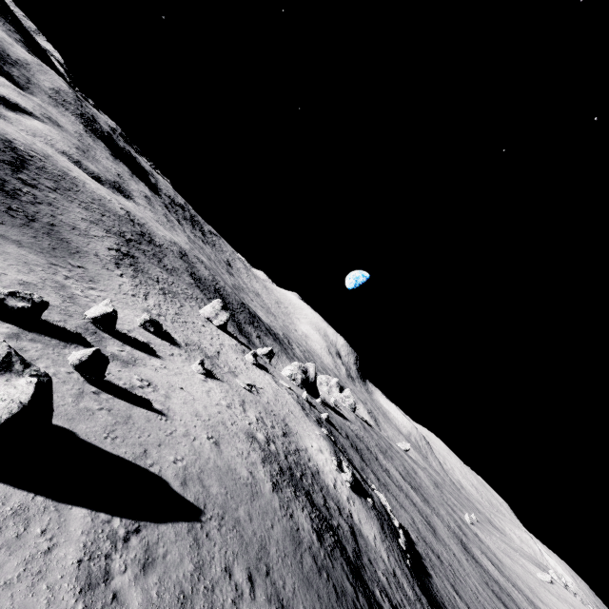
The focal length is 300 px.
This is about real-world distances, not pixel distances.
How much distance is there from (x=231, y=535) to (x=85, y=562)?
229 inches

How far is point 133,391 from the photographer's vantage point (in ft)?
55.9

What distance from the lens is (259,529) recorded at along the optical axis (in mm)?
13516

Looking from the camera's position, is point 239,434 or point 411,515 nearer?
point 239,434

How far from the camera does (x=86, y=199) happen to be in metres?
58.2

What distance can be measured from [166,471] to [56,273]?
95.0 feet

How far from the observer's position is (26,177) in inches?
1719

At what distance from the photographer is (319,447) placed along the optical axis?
34.6m

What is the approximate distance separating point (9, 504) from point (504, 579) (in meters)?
116

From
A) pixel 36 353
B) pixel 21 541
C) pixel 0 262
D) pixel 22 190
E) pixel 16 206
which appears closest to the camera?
pixel 21 541

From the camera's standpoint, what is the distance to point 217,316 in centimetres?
6156

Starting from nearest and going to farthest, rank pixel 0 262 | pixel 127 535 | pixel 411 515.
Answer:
pixel 127 535 < pixel 0 262 < pixel 411 515

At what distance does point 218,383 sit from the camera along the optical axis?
1241 inches

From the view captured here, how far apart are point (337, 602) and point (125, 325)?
1071 inches

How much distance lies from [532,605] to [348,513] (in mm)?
97350

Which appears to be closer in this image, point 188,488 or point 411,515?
point 188,488

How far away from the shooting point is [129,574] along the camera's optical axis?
7.80 metres

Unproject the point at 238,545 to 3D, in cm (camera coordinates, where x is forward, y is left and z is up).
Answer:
(1159, 252, -918)

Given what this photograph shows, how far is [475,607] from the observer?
41594mm

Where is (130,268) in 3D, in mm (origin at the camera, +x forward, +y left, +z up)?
(50969, 29068, 5973)

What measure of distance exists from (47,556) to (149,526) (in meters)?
3.01

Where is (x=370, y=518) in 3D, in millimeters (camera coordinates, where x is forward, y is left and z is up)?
(29625, -6434, -20784)

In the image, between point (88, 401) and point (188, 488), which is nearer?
point (188, 488)
